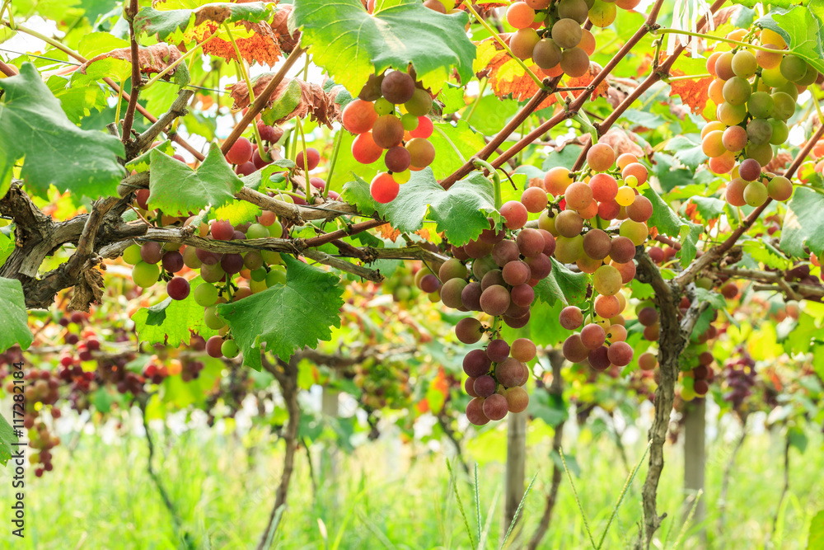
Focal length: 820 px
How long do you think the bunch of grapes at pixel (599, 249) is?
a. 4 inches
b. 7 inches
b.

